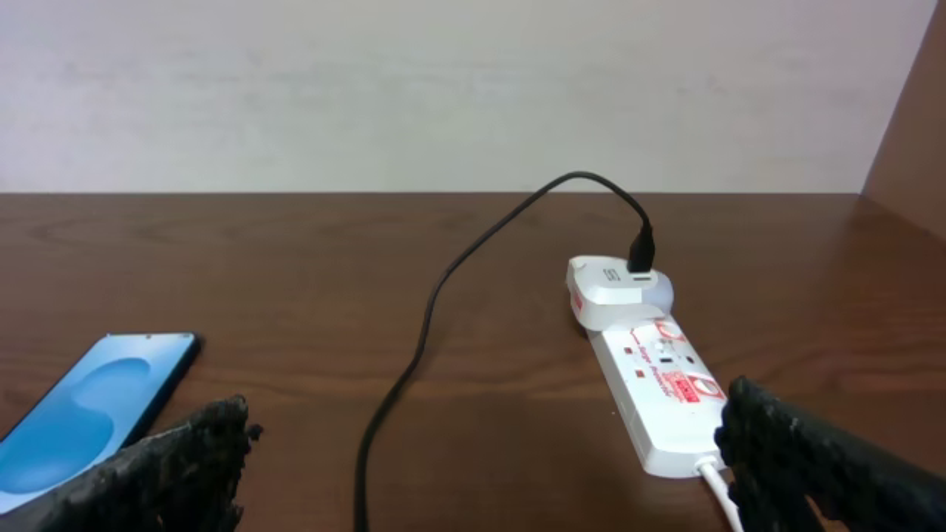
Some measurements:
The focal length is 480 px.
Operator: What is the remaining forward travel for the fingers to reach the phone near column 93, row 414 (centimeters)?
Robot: Approx. 15.3 centimeters
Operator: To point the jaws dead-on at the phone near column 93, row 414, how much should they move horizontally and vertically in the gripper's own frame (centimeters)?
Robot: Left: 23.1 centimeters / down: 13.4 centimeters
